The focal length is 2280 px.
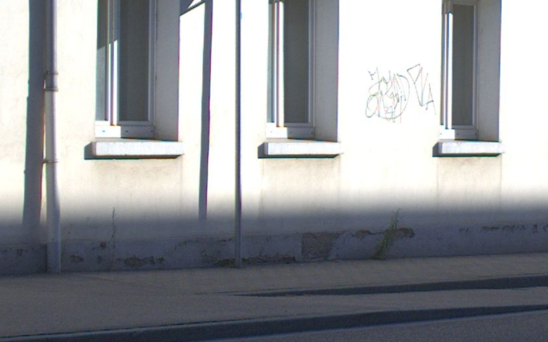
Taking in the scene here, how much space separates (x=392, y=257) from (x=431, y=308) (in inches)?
210

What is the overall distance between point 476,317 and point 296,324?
2.00 m

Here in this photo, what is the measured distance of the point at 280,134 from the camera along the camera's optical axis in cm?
2131

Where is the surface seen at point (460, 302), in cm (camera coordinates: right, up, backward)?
(152, -106, -1851)

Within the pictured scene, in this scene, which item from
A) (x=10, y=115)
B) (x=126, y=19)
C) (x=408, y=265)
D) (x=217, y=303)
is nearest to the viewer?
(x=217, y=303)

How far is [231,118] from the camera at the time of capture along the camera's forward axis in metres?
20.8

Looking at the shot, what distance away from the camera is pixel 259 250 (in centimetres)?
2086

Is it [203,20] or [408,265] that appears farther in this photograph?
[408,265]

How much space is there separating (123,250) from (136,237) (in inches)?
8.2

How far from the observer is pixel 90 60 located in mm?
19540

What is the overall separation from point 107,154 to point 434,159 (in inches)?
179

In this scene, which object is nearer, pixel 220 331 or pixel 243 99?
pixel 220 331

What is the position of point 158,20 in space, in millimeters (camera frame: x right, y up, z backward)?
(-1041, 1356, -20663)

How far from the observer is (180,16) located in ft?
67.7

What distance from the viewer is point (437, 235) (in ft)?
75.4

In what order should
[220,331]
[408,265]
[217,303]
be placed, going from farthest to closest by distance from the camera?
[408,265], [217,303], [220,331]

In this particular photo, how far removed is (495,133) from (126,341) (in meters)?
10.4

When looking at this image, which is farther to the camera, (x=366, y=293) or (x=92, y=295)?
(x=366, y=293)

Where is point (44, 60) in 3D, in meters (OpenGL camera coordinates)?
(-1.91, 0.92, -19.11)

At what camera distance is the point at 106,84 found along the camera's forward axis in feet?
64.4

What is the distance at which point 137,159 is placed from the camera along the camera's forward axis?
19962 mm

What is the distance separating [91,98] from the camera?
1953 centimetres

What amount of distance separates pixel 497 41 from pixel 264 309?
8.39 m
